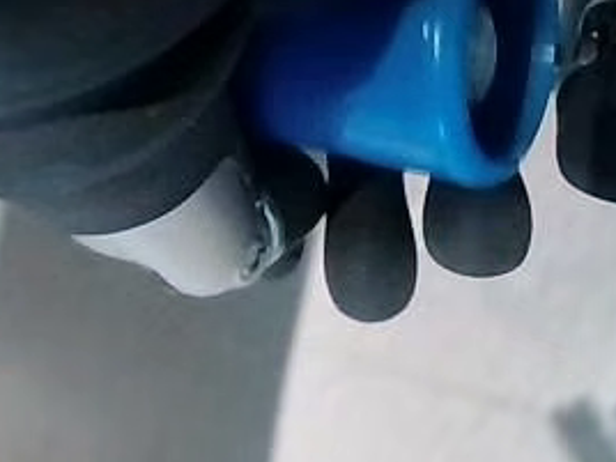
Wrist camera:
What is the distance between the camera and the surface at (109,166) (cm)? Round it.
7
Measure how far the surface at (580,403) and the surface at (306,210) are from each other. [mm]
357
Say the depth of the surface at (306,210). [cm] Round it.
12
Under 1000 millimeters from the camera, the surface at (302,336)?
Yes
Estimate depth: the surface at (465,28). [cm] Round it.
9
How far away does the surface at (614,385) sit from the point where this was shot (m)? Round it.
0.41
